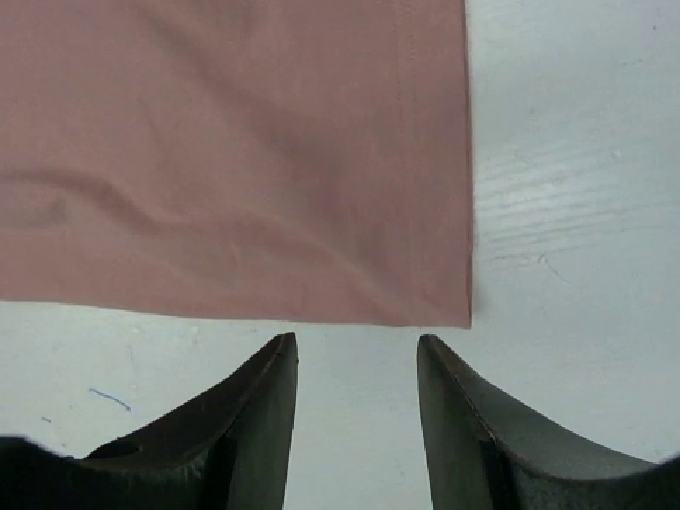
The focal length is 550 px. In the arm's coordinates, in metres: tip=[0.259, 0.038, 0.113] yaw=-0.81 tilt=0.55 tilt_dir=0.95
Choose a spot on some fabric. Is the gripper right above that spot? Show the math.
Fabric: pixel (183, 124)
Spot straight below the gripper: (384, 247)
Offset right in the image ~ -0.085 m
Offset up in the image ~ 0.052 m
Image right, in the arm's axes = (cos(yaw), sin(yaw)) = (cos(-0.81), sin(-0.81)) = (0.689, -0.724)
Image up, in the arm's axes = (-sin(yaw), cos(yaw)) = (0.724, 0.689)
Move = offset right * image right + offset up * image up = -0.085 * (0.689, -0.724) + 0.052 * (0.724, 0.689) = (-0.021, 0.097) m
Target = tip + move = (0.259, 0.038) + (-0.021, 0.097) = (0.238, 0.135) m
Distance to move = sqrt((-0.021)**2 + 0.097**2) = 0.099 m
Lined up (within 0.02 m)? 0.099 >= 0.02, so no
